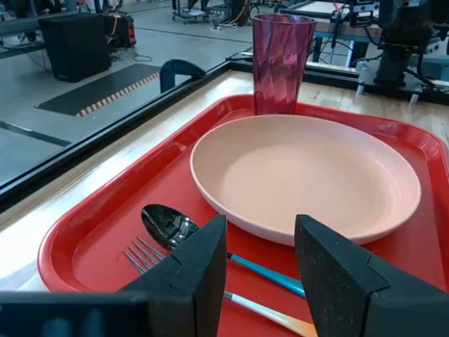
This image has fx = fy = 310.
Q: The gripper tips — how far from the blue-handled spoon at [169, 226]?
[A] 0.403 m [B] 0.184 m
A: B
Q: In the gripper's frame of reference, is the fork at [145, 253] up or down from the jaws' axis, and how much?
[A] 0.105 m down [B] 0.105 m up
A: A
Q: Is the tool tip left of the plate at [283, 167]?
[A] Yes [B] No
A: A
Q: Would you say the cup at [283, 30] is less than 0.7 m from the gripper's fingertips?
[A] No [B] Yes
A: B
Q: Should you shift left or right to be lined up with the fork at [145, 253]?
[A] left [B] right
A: A
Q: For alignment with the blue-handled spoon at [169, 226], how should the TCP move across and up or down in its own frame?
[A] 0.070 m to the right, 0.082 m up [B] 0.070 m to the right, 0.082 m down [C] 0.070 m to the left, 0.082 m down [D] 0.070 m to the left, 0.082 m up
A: C
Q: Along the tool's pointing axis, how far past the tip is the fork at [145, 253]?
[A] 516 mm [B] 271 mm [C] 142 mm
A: C
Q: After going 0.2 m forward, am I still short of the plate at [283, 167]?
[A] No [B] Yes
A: B
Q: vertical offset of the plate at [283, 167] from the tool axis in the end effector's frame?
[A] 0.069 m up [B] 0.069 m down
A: B
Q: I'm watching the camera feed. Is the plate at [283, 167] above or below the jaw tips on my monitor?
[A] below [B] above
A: B
